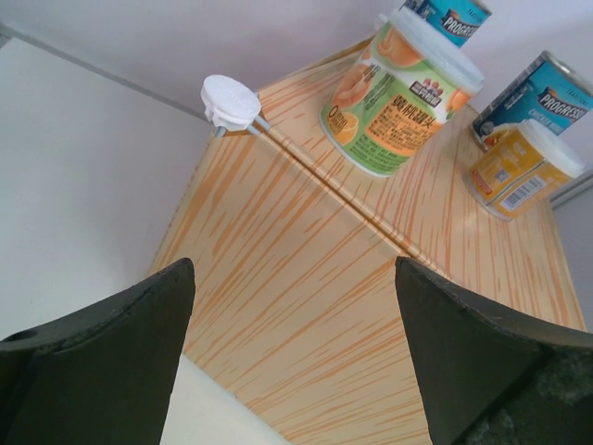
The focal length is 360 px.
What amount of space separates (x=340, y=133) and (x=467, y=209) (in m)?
0.144

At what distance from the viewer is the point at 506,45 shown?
0.606m

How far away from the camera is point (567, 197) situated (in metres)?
0.872

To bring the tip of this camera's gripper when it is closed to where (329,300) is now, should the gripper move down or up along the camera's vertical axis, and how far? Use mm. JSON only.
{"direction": "down", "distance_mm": 39}

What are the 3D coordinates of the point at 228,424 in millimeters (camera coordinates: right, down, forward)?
(-80, 226, 403)

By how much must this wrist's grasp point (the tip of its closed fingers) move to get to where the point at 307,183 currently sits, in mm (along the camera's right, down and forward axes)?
(7, -43, 71)

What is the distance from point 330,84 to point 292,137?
0.384ft

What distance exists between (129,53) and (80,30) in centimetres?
7.6

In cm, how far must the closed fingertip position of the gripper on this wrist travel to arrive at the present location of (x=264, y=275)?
13.8

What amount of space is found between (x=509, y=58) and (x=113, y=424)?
2.486 ft

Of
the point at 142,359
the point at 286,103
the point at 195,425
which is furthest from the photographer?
the point at 195,425

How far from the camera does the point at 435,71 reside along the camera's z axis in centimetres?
20.5

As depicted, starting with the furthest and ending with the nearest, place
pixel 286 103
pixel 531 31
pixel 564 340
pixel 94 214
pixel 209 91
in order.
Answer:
pixel 531 31 → pixel 94 214 → pixel 286 103 → pixel 209 91 → pixel 564 340

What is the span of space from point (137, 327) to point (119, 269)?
38.6cm

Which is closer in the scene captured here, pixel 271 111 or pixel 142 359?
pixel 142 359

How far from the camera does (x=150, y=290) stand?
0.353 ft

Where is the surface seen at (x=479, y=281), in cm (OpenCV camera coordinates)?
(12.2, 3.9, 24.2)

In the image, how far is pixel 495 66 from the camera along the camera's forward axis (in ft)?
2.083

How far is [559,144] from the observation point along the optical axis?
1.005ft

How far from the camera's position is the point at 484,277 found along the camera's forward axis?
0.249 metres

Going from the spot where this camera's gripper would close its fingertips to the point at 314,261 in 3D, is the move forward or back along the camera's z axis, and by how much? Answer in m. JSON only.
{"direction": "forward", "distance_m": 0.103}

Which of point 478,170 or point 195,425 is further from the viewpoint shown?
point 195,425

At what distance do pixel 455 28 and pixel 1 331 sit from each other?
0.556m

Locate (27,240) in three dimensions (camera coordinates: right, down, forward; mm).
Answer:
(-308, 20, 404)

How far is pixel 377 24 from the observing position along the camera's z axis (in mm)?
510

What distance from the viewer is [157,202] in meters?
0.523

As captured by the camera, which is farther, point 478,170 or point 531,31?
point 531,31
